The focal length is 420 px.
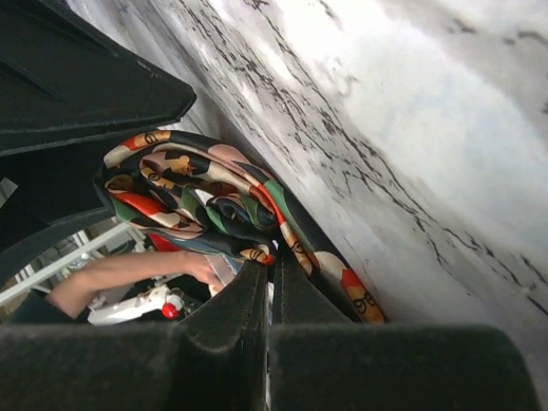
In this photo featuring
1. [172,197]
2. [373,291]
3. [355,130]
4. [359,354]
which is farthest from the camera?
[172,197]

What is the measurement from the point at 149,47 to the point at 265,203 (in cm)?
10.2

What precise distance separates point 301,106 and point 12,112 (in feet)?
0.294

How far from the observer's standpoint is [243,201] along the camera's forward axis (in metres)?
0.130

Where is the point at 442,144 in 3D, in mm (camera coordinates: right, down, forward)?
(21, -8, 51)

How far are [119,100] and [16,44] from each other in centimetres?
3.9

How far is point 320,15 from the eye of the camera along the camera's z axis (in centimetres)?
5.8

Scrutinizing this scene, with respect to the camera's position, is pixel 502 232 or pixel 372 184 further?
pixel 372 184

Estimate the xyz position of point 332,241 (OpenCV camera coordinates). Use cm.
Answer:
(1.6, 1.0, 11.1)

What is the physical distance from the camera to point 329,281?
114 millimetres

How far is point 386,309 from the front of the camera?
10.3 centimetres

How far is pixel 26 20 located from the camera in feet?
0.435

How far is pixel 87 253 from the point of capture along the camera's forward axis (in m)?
2.064

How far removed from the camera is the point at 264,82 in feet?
0.298

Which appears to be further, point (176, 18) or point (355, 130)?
point (176, 18)

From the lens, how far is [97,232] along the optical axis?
2181 mm

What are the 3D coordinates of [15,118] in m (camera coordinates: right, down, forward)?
(-0.073, -0.025, 0.120)

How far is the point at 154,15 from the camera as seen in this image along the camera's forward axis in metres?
0.143

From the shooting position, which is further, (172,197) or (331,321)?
(172,197)

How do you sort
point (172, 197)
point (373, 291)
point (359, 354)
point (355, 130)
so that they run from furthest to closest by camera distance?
point (172, 197)
point (373, 291)
point (355, 130)
point (359, 354)

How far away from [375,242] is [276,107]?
0.037m

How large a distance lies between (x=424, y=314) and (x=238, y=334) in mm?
39
